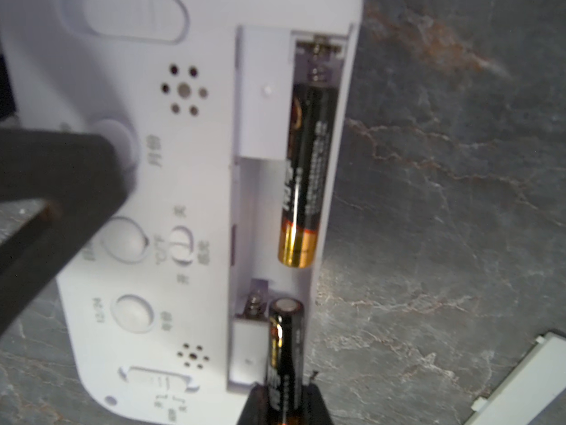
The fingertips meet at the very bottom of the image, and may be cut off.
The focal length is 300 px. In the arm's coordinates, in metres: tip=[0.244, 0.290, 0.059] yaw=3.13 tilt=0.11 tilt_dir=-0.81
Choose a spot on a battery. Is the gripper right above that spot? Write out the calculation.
Battery: pixel (283, 334)
Going straight down, the gripper lands at: (282, 405)
Error right in the image ≈ 0.001 m
Error up in the image ≈ 0.028 m
Image right, in the arm's axes = (cos(yaw), sin(yaw)) = (cos(3.13), sin(3.13)) = (-1.000, 0.012)
Image up, in the arm's axes = (-sin(yaw), cos(yaw)) = (-0.012, -1.000)
Move = error right × image right + error up × image up = 0.001 × (-1.000, 0.012) + 0.028 × (-0.012, -1.000) = (-0.001, -0.028) m
Target = tip + move = (0.244, 0.290) + (-0.001, -0.028) = (0.243, 0.262) m
Distance to move = √((-0.001)² + (-0.028)²) = 0.028 m
Lined up (within 0.02 m)? 0.028 ≥ 0.02, so no
